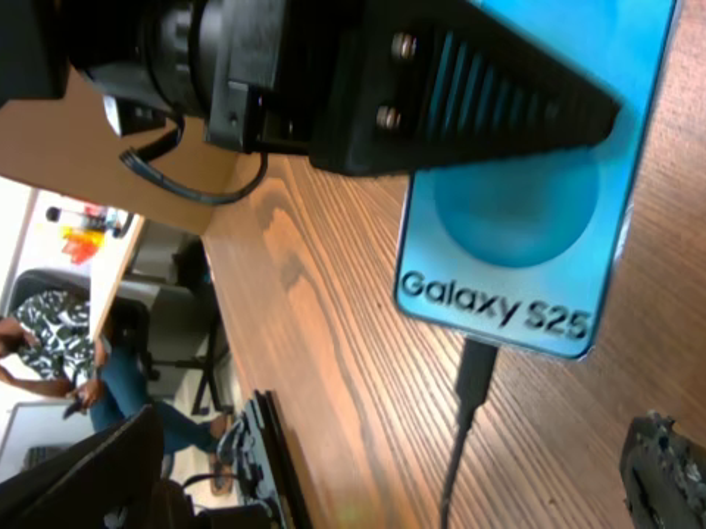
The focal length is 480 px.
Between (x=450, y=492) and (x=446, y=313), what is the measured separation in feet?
0.596

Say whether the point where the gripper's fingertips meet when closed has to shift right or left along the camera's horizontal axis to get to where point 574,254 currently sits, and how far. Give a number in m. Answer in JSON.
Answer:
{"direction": "right", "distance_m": 0.060}

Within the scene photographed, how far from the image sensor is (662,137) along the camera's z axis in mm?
235

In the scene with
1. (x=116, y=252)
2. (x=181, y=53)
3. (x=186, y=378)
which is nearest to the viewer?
(x=181, y=53)

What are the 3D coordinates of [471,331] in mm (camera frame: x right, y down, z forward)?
(40, 23, 159)

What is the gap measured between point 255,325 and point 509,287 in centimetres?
46.9

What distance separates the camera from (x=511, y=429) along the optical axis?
274mm

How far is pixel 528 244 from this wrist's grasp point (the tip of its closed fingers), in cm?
8.2

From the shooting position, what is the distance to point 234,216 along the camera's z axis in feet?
2.351

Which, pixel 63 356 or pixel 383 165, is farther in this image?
pixel 63 356

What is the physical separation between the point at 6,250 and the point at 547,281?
2520 millimetres

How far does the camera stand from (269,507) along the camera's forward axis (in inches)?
16.34

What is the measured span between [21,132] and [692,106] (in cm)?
71.8

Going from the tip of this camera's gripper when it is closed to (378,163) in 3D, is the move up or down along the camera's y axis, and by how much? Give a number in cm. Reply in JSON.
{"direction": "up", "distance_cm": 6.3}

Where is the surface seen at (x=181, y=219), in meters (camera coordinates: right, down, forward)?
(-0.271, -0.072, 0.786)

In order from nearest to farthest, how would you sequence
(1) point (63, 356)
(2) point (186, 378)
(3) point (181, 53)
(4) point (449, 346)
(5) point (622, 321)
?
(3) point (181, 53) < (5) point (622, 321) < (4) point (449, 346) < (1) point (63, 356) < (2) point (186, 378)

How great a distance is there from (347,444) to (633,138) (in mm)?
336

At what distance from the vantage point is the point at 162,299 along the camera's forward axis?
223.7 centimetres

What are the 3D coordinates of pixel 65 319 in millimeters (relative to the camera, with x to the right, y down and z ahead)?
(-1228, 237, 2152)

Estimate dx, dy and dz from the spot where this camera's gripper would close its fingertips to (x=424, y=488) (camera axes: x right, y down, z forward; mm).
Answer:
(41, 117, 225)

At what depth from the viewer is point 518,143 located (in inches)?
5.04

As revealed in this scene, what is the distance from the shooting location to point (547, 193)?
0.463 feet

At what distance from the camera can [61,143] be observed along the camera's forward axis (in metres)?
0.655

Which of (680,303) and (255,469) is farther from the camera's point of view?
(255,469)

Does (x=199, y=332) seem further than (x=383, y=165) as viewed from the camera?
Yes

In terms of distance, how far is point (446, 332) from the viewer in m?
0.332

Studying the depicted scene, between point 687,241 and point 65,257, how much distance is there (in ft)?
8.180
